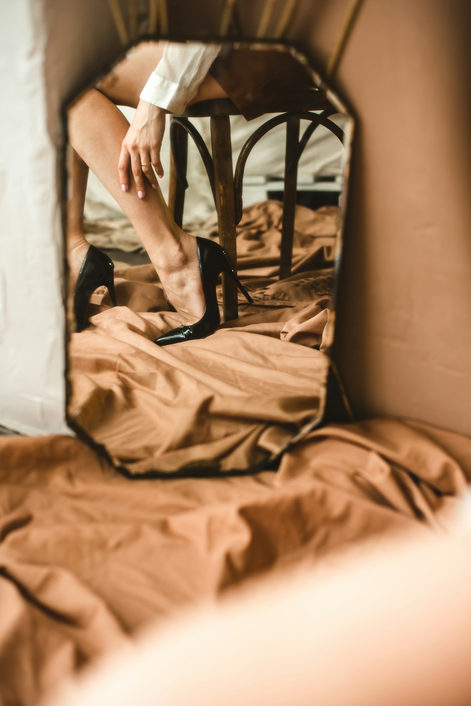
<question>From where this photo was taken, how far away is the mirror in centimeters?</question>
<answer>83.7cm.</answer>
<question>From where this photo was taken, how far away is the spot at pixel (302, 332) in centimeters?</question>
<answer>79.1cm.</answer>
<question>From where this photo was taken, how far away is the spot at pixel (405, 85) in centimeters?</question>
<answer>54.9cm.</answer>
<question>From where this photo was taken, how far away is the spot at pixel (127, 521) in centimeters?</question>
<answer>54.5cm.</answer>
